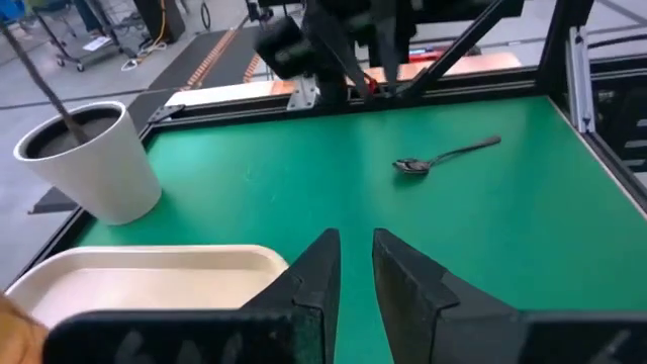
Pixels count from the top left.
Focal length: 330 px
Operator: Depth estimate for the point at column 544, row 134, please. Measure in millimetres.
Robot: 546 millimetres
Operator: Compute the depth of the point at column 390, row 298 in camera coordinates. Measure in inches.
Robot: 3.3 inches
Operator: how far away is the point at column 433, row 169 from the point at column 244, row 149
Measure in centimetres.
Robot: 36.4 centimetres
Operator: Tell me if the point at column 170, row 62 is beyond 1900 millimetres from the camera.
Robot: yes
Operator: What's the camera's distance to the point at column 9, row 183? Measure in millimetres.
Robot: 2279 millimetres
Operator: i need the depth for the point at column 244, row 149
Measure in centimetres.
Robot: 65.6 centimetres
